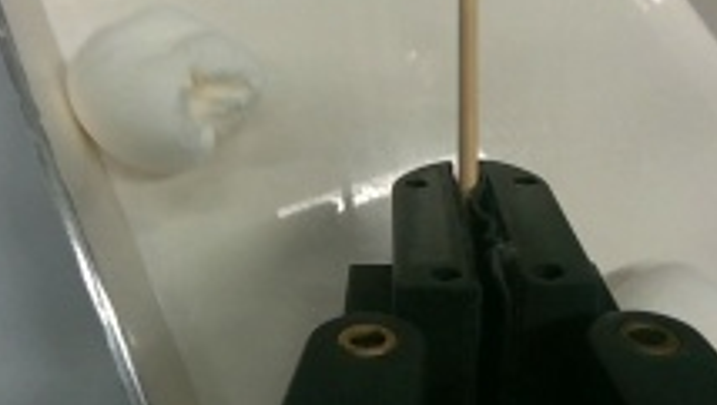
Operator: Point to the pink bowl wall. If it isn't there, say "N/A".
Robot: N/A
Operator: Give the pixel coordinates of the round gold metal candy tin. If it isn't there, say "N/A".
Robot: N/A
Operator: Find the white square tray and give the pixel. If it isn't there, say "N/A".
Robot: (179, 269)
